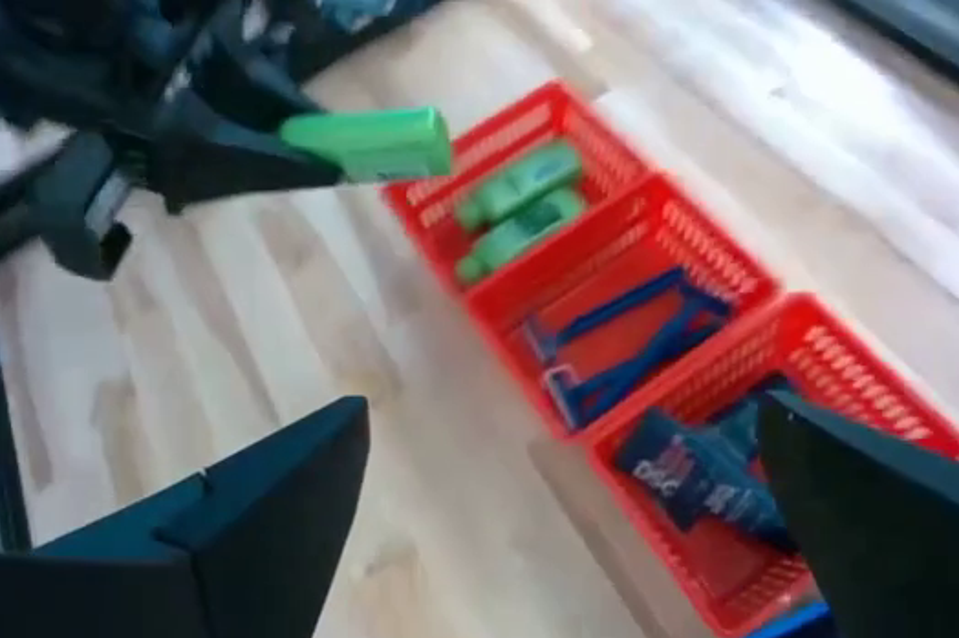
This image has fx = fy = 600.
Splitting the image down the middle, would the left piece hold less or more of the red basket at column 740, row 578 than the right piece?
Less.
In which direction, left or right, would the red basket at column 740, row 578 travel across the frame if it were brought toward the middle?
Left.
